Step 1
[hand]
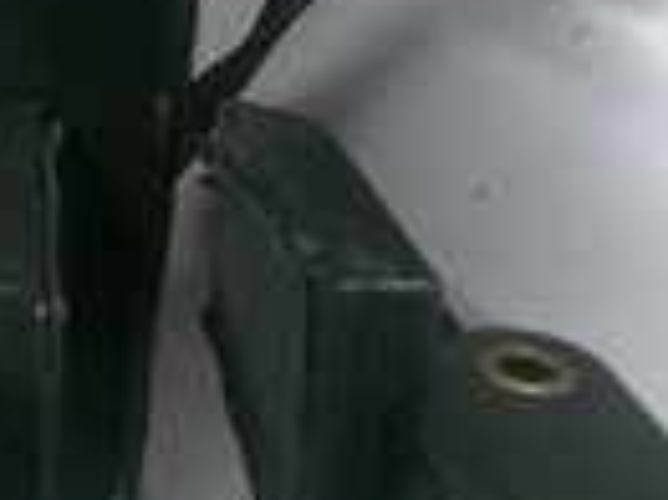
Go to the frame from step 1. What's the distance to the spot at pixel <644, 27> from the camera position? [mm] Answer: 173
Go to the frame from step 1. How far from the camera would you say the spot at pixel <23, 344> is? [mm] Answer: 71
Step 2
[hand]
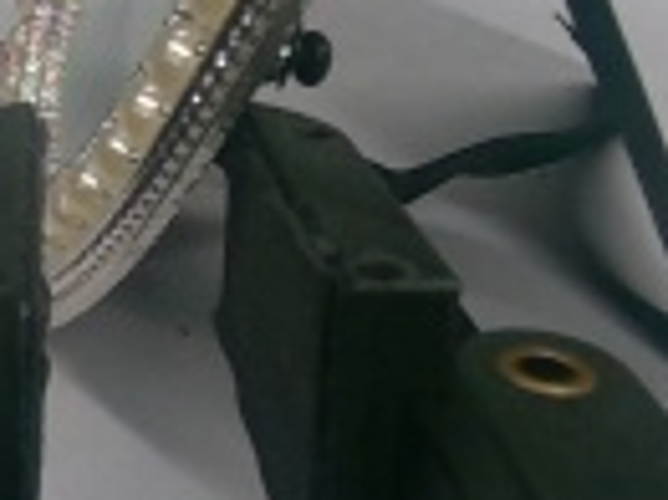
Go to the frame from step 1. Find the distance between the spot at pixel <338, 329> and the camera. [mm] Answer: 75
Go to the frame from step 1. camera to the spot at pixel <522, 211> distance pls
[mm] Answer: 159
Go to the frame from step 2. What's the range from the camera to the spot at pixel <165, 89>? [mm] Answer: 94
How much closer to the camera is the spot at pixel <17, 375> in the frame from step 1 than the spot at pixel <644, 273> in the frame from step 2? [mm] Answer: 130
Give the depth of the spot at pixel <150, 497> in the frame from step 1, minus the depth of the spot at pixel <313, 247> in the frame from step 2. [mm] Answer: 59
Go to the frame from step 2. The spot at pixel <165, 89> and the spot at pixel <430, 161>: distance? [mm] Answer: 119
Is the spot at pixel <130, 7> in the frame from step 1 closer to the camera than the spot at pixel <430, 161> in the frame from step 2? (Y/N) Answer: Y
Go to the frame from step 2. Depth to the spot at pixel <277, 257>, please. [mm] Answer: 86
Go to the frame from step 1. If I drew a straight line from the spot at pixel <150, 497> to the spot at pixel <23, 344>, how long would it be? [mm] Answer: 74
